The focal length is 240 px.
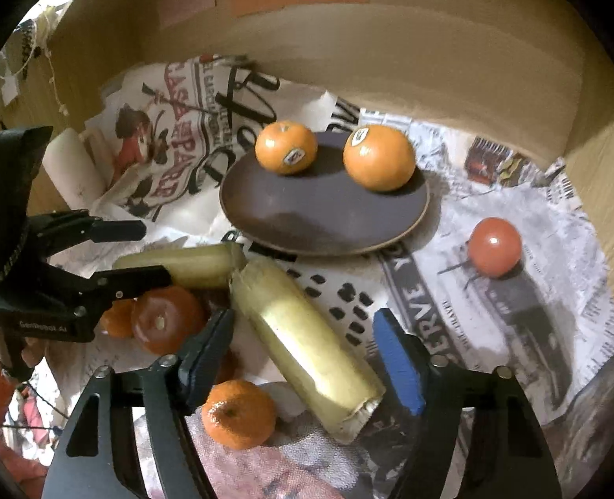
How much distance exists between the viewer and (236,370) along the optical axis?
5.00 inches

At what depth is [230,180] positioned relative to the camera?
8.81 inches

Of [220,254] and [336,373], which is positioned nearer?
[336,373]

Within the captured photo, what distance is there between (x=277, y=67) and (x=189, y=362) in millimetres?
391

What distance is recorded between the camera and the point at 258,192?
0.227m

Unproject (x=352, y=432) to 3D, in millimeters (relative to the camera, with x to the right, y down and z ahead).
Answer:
(20, 79, 82)

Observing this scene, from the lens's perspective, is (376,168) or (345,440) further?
(376,168)

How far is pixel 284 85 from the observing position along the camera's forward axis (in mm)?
258

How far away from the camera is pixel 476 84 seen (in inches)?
7.87

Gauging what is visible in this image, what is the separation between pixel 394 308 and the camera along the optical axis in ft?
0.492

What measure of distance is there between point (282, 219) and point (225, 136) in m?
0.189

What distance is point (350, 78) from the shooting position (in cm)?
27.5

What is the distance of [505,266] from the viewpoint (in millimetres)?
135

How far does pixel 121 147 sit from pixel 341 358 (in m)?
0.449

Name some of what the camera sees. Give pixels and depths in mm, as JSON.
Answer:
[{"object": "reddish-orange persimmon", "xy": [167, 322], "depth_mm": 111}, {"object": "small red tomato", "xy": [494, 246], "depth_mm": 137}, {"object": "dark round plate", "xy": [325, 216], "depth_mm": 202}]

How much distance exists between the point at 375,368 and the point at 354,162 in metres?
0.159

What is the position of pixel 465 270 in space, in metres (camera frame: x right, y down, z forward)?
(0.126, 0.017, 0.162)

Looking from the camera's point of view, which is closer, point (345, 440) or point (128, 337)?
point (345, 440)
